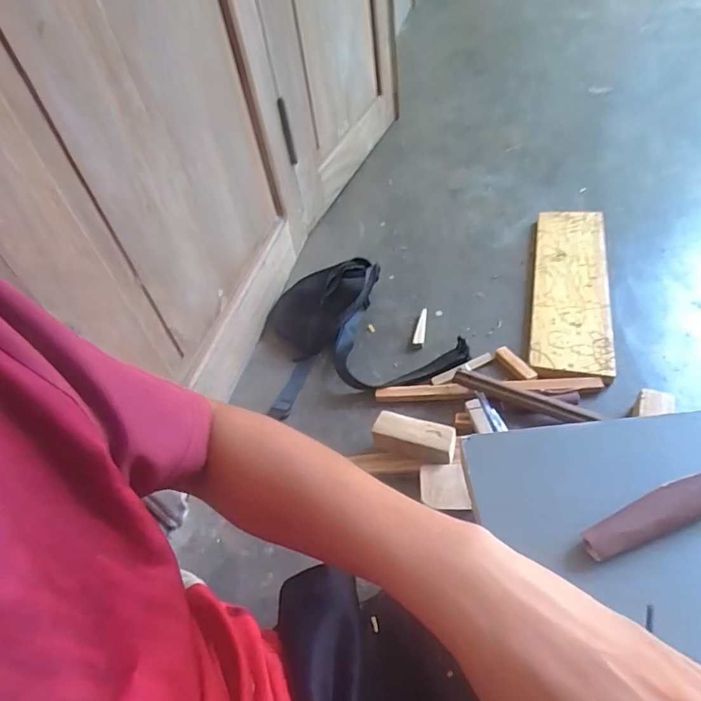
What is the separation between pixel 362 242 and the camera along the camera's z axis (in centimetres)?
100.8

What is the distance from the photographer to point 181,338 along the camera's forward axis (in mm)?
615

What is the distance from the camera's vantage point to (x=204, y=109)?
26.28 inches

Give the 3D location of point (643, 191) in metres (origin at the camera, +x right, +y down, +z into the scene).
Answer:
(0.636, -0.345, 1.024)

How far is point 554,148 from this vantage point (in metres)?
1.154

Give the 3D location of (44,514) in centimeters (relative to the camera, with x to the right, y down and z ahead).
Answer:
(-14.3, 7.7, 22.0)

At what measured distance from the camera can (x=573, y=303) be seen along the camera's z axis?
0.763 metres

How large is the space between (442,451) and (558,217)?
607 millimetres

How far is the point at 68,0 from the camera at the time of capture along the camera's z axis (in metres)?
0.438

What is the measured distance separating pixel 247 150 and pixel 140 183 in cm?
32.9

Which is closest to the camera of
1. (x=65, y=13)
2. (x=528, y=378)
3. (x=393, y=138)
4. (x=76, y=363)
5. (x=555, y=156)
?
(x=76, y=363)

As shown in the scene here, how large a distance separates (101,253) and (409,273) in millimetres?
567

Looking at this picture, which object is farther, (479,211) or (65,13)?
(479,211)

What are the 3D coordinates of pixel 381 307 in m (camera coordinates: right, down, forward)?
(0.057, -0.077, 0.851)

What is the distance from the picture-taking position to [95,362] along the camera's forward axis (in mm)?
261

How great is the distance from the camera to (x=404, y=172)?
119.3 cm

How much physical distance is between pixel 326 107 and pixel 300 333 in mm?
557

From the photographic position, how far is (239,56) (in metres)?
0.777

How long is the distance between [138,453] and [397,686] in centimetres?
24.5

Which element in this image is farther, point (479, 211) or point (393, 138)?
point (393, 138)

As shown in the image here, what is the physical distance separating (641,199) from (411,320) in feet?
2.011

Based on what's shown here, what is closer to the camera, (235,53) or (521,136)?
(235,53)

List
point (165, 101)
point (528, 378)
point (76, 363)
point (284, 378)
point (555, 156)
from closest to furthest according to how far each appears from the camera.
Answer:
point (76, 363) → point (165, 101) → point (528, 378) → point (284, 378) → point (555, 156)
